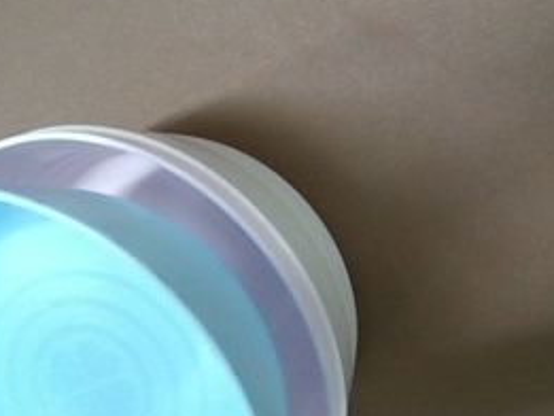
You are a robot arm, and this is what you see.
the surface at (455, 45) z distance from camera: 7.6in.
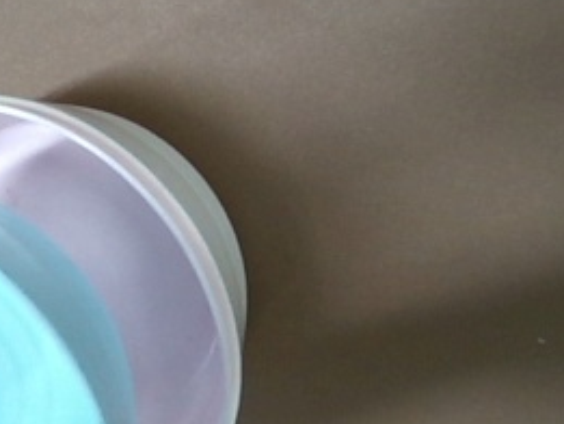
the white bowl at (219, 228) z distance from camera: 8.3in.
